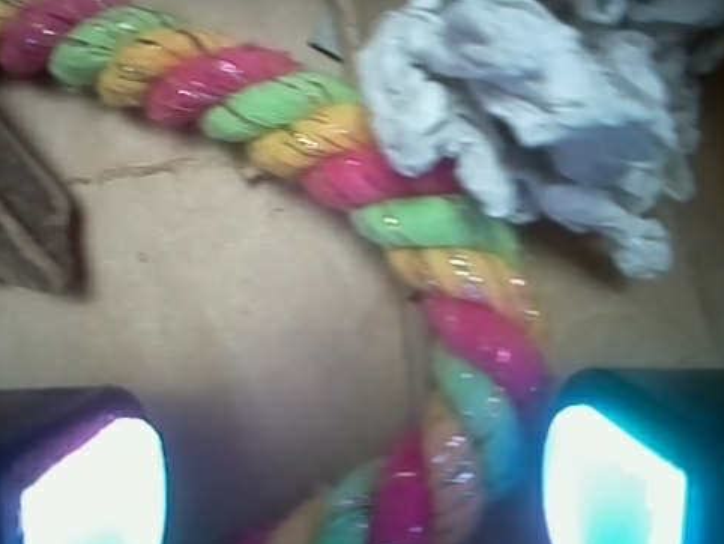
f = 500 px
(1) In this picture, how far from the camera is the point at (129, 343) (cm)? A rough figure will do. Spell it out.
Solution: nine centimetres
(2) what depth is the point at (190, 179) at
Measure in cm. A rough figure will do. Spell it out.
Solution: nine centimetres
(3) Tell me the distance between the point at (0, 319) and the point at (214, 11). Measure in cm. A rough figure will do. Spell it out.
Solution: seven centimetres
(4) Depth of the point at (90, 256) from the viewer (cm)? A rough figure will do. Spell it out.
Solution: nine centimetres
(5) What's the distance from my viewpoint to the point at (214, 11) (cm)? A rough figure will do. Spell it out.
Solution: nine centimetres
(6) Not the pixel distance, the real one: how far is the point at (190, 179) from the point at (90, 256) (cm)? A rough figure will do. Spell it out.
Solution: two centimetres
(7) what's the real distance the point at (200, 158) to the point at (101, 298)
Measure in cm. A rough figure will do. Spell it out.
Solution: three centimetres
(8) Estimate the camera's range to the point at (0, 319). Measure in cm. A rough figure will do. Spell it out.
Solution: nine centimetres
